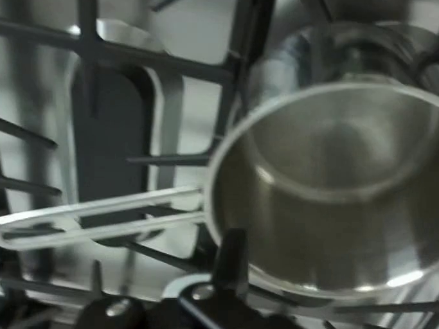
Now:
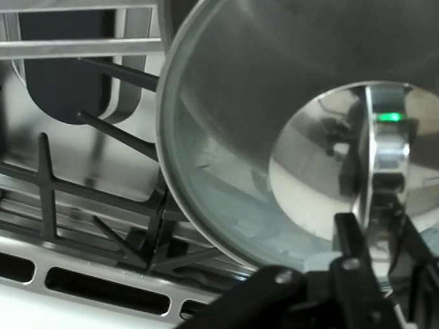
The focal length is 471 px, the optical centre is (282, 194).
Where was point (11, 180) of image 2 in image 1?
[63, 297]
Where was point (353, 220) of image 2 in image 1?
moved
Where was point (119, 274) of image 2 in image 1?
out of view
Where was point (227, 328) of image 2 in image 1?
on the gripper
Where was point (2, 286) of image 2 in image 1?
out of view
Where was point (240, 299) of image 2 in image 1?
on the gripper
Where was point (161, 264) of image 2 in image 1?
out of view
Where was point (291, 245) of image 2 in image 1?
out of view
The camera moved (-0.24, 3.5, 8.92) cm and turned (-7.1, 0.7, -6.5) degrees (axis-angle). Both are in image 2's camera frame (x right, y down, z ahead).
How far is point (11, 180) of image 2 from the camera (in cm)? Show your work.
Same point in image 1: (63, 297)
Lens distortion: small
Without the rotation = (63, 297) rotated by (7.1, -0.7, 6.5) degrees = (53, 212)
Shift in x = 53 - 11 = 42 px
Pixels from centre = 53 - 282 = -229 px
Depth = (focal length · move right - pixels from centre · move ahead) / shift = (471 · (-0.24) - (-229) · 8.92) / 42 = (-113.04 - (-2042.68)) / 42 = 1929.64 / 42 = 45.9 cm
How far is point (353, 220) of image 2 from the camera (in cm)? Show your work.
Same point in image 1: it moved, so can't triangulate
Depth by eye ≈ 15.9 cm
